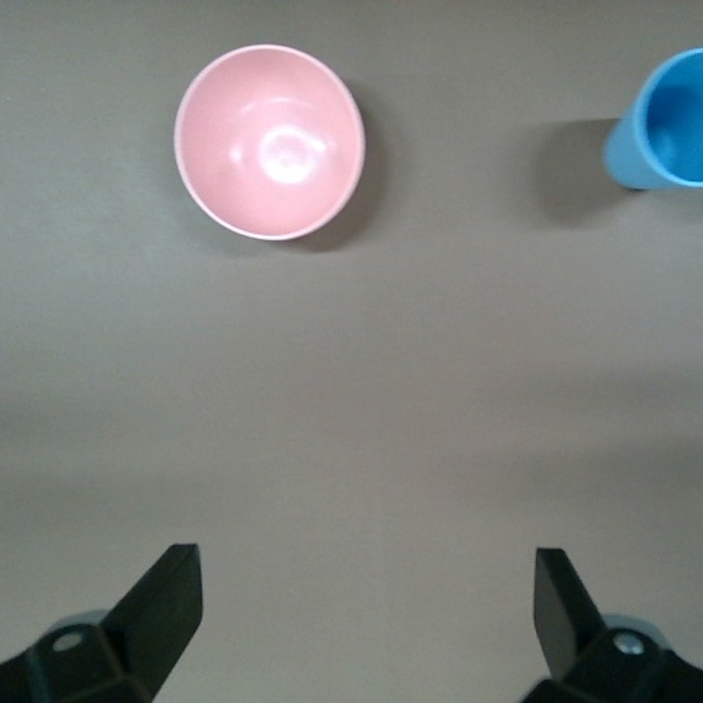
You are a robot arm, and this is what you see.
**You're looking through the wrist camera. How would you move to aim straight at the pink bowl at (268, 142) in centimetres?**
9.9 cm left; 19.2 cm up.

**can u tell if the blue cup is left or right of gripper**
Right.

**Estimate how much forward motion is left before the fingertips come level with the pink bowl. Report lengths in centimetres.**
30.8 cm.

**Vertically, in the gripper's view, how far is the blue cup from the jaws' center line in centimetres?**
19.4 cm up.

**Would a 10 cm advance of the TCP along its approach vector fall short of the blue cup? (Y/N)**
Y.

